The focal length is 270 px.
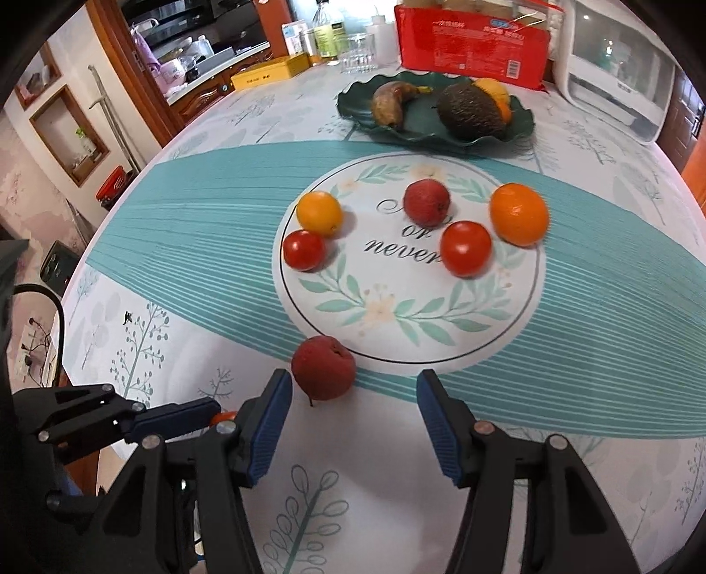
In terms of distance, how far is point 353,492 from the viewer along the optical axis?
11.7 centimetres

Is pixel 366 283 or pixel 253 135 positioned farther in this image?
pixel 253 135

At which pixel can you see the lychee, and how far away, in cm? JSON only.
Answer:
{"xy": [323, 368], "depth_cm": 12.4}

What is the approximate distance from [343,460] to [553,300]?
164 mm

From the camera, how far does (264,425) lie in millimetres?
79

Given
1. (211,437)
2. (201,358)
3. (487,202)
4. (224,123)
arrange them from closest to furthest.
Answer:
(211,437), (201,358), (487,202), (224,123)

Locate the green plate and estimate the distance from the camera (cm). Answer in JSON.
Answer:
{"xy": [353, 113], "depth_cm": 25.1}

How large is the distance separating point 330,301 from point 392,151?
0.170 meters

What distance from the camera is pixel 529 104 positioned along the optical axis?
0.899ft

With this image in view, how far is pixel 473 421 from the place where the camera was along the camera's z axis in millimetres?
81

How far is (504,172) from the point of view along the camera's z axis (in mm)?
202

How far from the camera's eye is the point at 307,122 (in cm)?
29.4

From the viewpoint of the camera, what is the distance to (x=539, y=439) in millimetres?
111

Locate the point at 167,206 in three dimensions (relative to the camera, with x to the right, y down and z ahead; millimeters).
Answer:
(-239, -125, 268)

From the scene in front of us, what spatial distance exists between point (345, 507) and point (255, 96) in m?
0.657

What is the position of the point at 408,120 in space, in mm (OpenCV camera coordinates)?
(61, -206, 248)

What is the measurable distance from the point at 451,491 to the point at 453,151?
27.7 centimetres

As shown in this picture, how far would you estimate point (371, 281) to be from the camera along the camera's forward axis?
0.562 feet

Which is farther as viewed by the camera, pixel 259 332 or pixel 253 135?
pixel 253 135
